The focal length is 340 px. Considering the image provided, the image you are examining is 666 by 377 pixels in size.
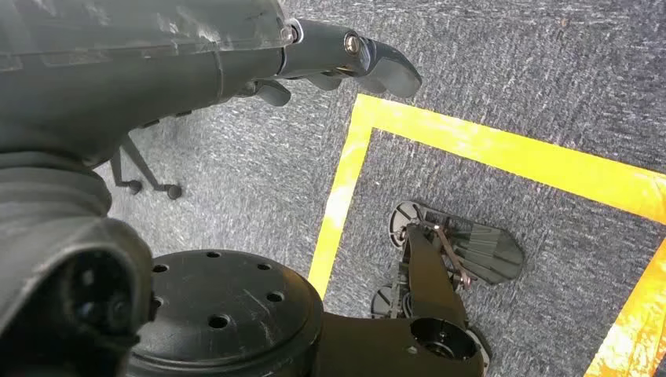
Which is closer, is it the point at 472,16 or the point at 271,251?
the point at 472,16

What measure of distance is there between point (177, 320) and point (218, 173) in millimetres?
923

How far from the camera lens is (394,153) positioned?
2.094 feet

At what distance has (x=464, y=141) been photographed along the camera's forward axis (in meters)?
0.55

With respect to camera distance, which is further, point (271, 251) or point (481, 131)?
point (271, 251)

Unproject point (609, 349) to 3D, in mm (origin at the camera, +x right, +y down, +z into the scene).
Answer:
(376, 224, 457)

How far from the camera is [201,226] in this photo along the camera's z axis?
3.563 ft

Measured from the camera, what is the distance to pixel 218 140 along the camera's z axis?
1.00 m

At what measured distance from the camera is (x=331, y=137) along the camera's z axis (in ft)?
2.42

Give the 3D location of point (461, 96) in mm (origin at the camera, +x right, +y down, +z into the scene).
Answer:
(210, -147, 555)

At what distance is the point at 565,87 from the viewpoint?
0.47 metres

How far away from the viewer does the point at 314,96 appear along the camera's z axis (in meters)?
0.76

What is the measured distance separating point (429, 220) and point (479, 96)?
0.22 metres

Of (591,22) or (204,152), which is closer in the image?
(591,22)

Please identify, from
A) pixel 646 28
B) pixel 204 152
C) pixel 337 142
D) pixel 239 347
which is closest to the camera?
pixel 239 347

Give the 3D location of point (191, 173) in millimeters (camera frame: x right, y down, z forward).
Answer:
(-463, -41, 1099)

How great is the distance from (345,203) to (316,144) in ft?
0.49

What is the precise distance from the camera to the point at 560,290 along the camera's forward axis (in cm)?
48.4

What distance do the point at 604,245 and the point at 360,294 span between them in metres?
0.43

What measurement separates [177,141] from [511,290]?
3.472 feet

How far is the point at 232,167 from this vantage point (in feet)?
3.18

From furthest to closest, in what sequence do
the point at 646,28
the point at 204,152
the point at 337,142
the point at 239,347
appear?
the point at 204,152
the point at 337,142
the point at 646,28
the point at 239,347

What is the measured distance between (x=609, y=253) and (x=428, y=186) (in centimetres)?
26.7
